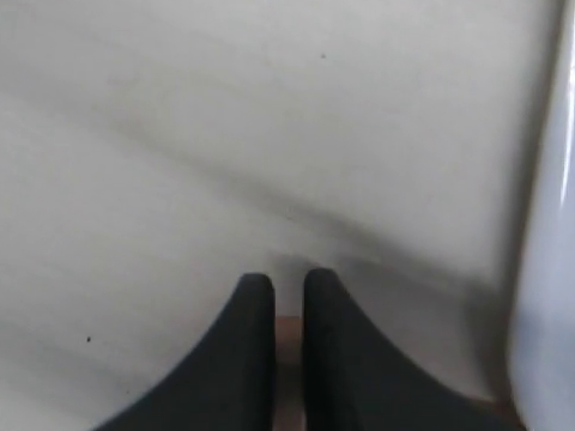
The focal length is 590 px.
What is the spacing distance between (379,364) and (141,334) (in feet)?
0.285

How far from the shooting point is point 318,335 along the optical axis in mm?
92

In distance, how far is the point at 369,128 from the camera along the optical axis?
137 millimetres

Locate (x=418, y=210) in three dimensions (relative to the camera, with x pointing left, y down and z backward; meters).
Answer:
(-0.031, -0.001, -0.140)

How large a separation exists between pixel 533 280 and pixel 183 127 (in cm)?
8.8

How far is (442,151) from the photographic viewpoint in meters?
0.137

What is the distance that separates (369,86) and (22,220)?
0.092 metres

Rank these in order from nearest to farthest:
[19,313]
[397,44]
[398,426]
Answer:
1. [398,426]
2. [397,44]
3. [19,313]

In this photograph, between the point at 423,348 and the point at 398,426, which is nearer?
the point at 398,426

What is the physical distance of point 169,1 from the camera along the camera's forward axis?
13.4cm

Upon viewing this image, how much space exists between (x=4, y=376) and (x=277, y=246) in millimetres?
82

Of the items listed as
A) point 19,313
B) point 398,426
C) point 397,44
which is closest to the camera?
point 398,426

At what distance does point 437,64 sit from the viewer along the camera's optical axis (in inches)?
5.24

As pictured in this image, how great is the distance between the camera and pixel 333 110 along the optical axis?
13.7 centimetres

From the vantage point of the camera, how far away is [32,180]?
0.145 metres

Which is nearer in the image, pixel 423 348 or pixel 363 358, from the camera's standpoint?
pixel 363 358

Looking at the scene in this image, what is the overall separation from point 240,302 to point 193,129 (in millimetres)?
54

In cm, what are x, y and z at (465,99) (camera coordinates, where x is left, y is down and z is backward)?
(-4.0, -2.6, -13.4)

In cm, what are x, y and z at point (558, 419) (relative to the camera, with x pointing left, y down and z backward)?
(-6.2, 4.7, -14.3)

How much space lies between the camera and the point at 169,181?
0.143 metres

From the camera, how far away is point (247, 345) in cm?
8.8

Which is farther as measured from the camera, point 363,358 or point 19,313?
point 19,313
